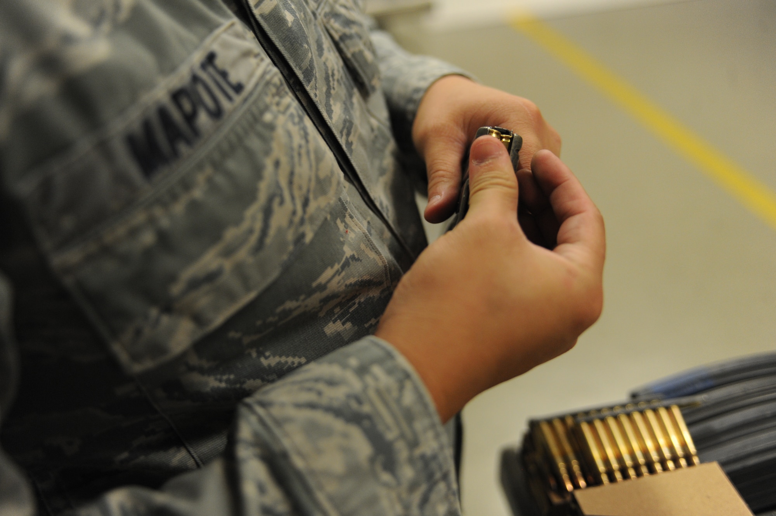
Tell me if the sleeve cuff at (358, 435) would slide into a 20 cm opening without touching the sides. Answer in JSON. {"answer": true}
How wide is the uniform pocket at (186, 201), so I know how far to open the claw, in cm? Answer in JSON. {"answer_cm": 13.7}
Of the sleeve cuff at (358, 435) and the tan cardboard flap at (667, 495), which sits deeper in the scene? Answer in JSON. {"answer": "tan cardboard flap"}
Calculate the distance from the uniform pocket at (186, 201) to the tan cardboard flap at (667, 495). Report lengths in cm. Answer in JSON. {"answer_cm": 36.6}
